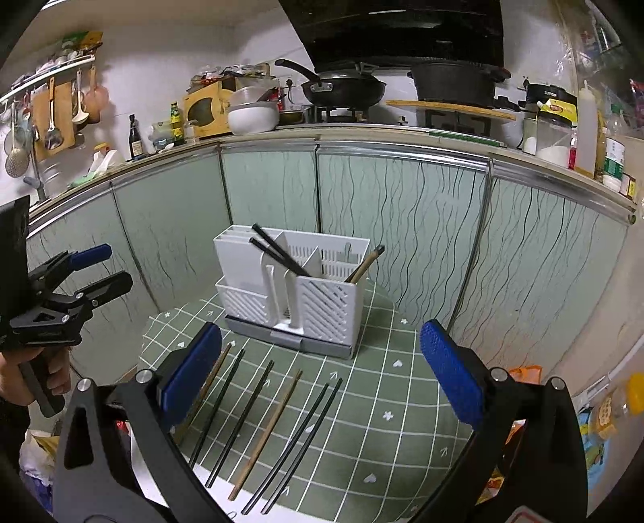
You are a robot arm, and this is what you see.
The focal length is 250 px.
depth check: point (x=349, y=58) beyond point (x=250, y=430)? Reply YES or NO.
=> YES
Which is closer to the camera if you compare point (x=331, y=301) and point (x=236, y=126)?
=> point (x=331, y=301)
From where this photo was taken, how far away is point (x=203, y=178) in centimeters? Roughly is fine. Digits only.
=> 83
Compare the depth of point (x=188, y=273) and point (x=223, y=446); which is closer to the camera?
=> point (x=223, y=446)
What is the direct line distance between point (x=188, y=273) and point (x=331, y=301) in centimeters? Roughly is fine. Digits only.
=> 78
